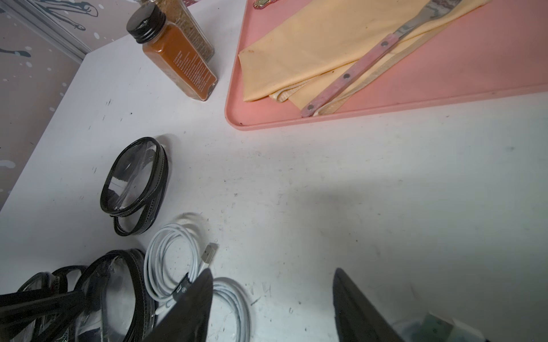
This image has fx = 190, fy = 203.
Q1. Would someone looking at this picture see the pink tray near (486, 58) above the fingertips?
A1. yes

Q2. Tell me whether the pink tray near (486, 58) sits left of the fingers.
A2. no

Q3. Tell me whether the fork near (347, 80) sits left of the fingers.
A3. no

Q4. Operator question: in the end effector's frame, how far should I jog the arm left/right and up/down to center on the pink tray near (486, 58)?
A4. right by 18.4 centimeters, up by 9.4 centimeters

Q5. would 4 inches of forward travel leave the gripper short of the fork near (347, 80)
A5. yes

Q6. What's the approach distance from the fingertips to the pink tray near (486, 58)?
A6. 12.8 centimeters

